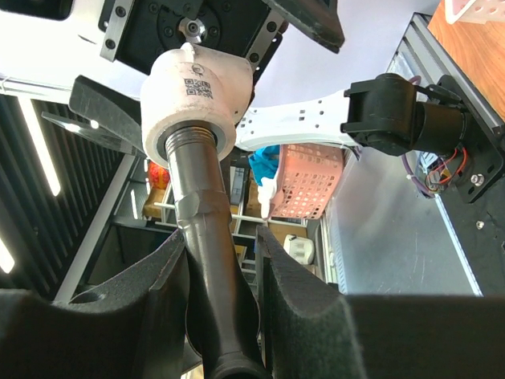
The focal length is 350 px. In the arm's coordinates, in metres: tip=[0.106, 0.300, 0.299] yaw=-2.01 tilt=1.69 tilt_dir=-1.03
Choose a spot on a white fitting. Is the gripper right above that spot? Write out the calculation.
White fitting: pixel (197, 88)
Spot straight below the gripper: right of the picture
Error right in the picture: about 0.055 m, after correcting for the viewing angle (in raw pixels, the point is left of the landing spot)
Error up in the picture: about 0.000 m
Picture right, in the arm's axes = (cos(yaw), sin(yaw)) = (cos(-2.01), sin(-2.01)) = (-0.425, -0.905)
Picture up, in the arm's axes = (-sin(yaw), cos(yaw)) = (0.905, -0.425)
Move = error right * picture right + error up * picture up = 0.055 * (-0.425, -0.905) + 0.000 * (0.905, -0.425) = (-0.023, -0.050) m
Goal = tip + move = (0.106, 0.300) + (-0.023, -0.050) = (0.083, 0.250) m
Distance to move = sqrt((-0.023)^2 + (-0.050)^2) = 0.055 m
Lined up (within 0.02 m)? 0.055 >= 0.02, so no
